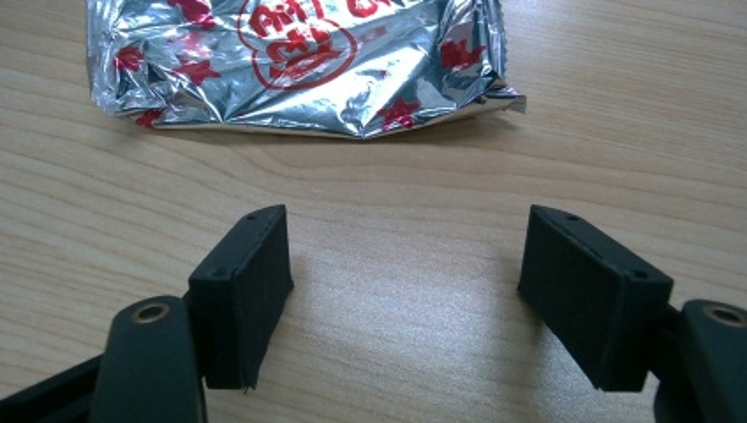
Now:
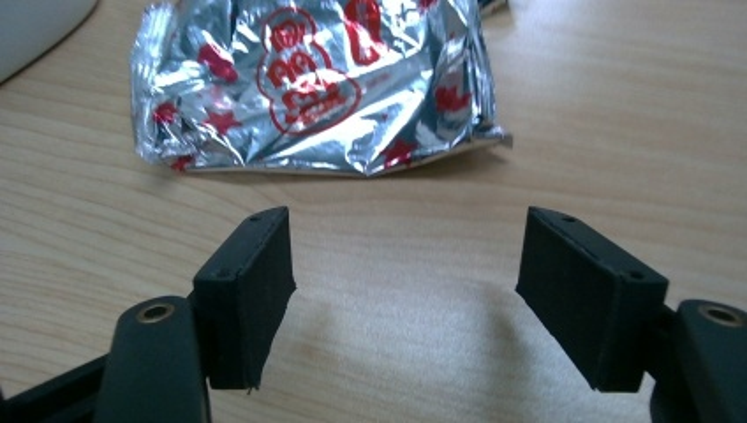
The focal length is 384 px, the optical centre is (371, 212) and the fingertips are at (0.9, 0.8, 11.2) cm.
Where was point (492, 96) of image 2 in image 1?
[503, 53]
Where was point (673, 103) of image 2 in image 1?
[693, 72]
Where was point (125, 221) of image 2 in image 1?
[80, 182]
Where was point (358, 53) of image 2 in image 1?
[354, 3]
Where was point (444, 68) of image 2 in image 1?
[452, 20]
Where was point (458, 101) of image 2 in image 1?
[467, 57]
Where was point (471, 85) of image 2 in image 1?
[482, 39]
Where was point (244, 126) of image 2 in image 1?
[222, 77]
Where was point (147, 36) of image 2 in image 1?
out of view
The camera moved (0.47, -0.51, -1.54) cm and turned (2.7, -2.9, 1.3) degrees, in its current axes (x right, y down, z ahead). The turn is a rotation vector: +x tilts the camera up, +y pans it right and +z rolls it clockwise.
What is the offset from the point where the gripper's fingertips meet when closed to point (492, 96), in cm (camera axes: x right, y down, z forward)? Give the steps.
In image 1: (503, 53)
Lens distortion: small
Corrected for the turn = (503, 53) rotated by (-2.7, 2.9, -1.3) degrees = (519, 68)
Disparity in y = 68 - 96 = -28 px
Pixels from centre = 68 - 212 = -144 px
Depth = (focal length * move down - pixels from centre * move ahead) / disparity = (384 * (-0.51) - (-144) * (-1.54)) / (-28) = (-195.84 - 221.76) / (-28) = -417.6 / (-28) = 14.9 cm
Right of the camera = (x - centre x) * depth / focal length = (492 - 371) * 14.9 / 384 = 4.7 cm
Down from the camera = (y - centre y) * depth / focal length = (96 - 212) * 14.9 / 384 = -4.5 cm
From the fingertips = (right, down, depth) - fingertips = (4.7, -4.5, 14.9) - (0.9, 0.8, 11.2) = (3.8, -5.3, 3.7) cm
Would closing now pinch that exact spot? no
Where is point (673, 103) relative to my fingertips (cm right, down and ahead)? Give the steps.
In image 1: (693, 72)
Lens distortion: small
Corrected for the turn = (693, 72) rotated by (-2.7, 2.9, -1.3) degrees = (718, 79)
Disparity in x = 718 - 673 = 45 px
Pixels from centre = 718 - 371 = 347 px
Depth = (focal length * move right - pixels from centre * move ahead) / disparity = (384 * 0.47 - 347 * (-1.54)) / 45 = (180.48 - (-534.38)) / 45 = 714.86 / 45 = 15.9 cm
Right of the camera ~ 12.7 cm
Down from the camera ~ -4.6 cm
From the fingertips = (right, down, depth) - fingertips = (12.7, -4.6, 15.9) - (0.9, 0.8, 11.2) = (11.8, -5.4, 4.7) cm
Would closing now pinch that exact spot? no
